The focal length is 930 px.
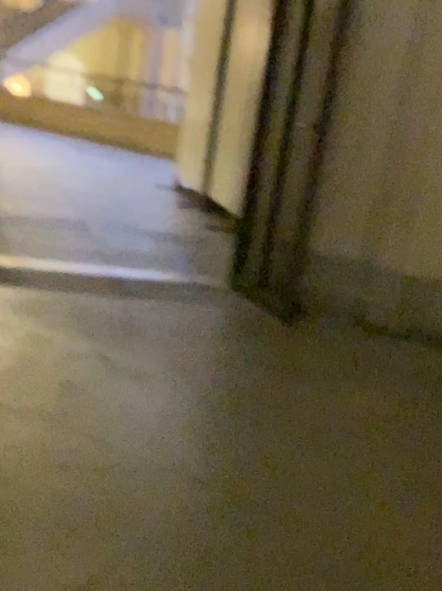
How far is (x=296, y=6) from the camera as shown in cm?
497

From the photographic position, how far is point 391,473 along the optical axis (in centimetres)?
314

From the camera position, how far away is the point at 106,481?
107 inches

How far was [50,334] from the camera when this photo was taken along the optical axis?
4.08m

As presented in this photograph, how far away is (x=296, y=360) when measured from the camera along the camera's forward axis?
4.26 metres

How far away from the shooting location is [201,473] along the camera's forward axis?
9.54 feet

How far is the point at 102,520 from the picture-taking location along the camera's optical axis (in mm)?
2495

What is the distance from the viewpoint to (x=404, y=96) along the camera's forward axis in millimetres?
4868

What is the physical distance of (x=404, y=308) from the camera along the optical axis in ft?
16.2

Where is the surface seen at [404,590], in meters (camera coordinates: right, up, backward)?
(0.48, -0.76, -2.39)

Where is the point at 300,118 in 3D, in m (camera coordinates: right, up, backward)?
(0.42, 0.93, -4.94)

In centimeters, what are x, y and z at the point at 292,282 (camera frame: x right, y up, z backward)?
(38, 7, -500)

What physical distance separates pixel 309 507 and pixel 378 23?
300 cm
